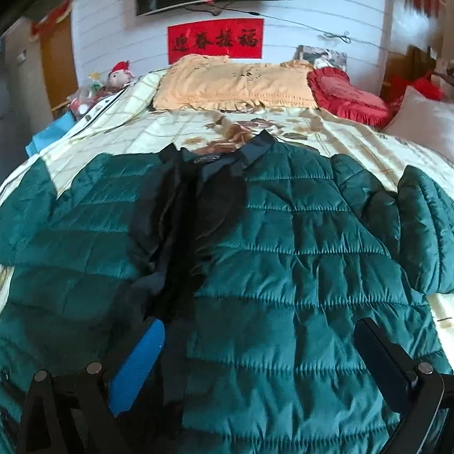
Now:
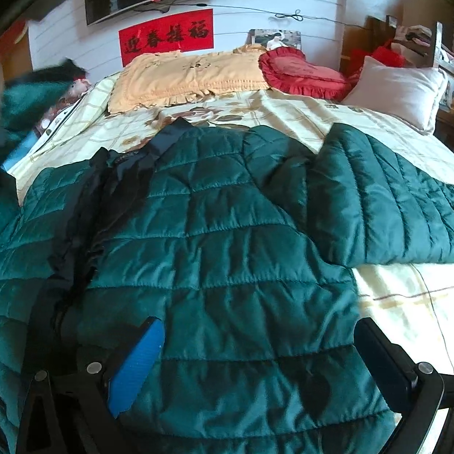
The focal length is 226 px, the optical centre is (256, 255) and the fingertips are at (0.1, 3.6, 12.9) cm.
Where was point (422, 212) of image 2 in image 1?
out of view
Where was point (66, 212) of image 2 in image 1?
[144, 205]
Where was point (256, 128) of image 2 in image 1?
[340, 157]
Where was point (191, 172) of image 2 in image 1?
[289, 189]
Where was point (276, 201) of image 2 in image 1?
[374, 232]
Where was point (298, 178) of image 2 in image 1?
[393, 216]
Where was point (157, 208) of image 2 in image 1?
[261, 220]
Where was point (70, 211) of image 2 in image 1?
[151, 205]
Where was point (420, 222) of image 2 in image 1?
out of view
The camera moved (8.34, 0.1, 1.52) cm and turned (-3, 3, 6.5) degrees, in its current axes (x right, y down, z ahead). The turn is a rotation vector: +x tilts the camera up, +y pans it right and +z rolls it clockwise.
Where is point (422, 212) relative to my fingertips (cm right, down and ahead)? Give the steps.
Match in image 1: out of view, so can't triangulate
Depth ≈ 18.1 cm
Right of the camera ≈ 17.0 cm
Down from the camera ≈ -4.4 cm
From the fingertips = (right, down, depth) − fingertips = (17.0, -4.4, 18.1) − (0.1, 3.6, 12.9) = (16.9, -8.0, 5.2) cm
Between the fingers? no
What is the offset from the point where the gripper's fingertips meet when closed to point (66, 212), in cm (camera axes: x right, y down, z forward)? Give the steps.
Match in image 1: (144, 205)
Lens distortion: too large to triangulate
Depth ≈ 18.7 cm
Right of the camera ≈ -21.7 cm
Down from the camera ≈ -5.0 cm
From the fingertips = (right, down, depth) − fingertips = (-21.7, -5.0, 18.7) − (0.1, 3.6, 12.9) = (-21.8, -8.6, 5.8) cm
Between the fingers? no
